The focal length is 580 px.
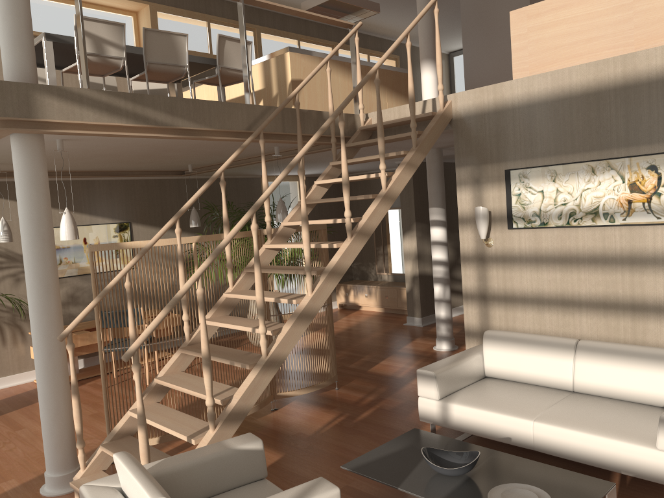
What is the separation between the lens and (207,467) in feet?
9.43

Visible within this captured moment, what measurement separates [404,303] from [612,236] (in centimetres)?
517

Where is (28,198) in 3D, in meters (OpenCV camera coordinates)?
(-1.98, -0.33, 3.75)

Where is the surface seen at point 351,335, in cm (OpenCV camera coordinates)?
(28, 121, 805)

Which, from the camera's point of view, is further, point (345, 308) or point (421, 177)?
point (345, 308)

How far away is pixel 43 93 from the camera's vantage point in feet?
12.1

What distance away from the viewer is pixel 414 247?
830 cm

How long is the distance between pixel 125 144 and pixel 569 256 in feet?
12.6

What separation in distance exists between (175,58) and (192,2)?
359 cm

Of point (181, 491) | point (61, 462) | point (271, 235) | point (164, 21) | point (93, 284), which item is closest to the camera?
point (181, 491)

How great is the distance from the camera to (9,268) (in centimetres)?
668

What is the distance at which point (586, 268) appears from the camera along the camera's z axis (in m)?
4.33

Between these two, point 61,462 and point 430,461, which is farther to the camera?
point 61,462

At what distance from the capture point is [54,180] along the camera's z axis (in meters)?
7.03

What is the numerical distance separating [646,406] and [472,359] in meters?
1.20

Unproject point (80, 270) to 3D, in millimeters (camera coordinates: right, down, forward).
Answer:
(-3164, 274, 7240)

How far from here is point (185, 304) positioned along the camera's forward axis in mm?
4248

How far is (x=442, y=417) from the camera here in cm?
404

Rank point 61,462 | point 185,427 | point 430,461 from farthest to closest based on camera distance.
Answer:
point 61,462 → point 185,427 → point 430,461

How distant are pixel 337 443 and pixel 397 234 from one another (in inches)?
231

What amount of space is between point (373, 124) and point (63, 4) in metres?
4.79

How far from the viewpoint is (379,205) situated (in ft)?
14.3

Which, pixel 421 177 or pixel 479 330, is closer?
pixel 479 330
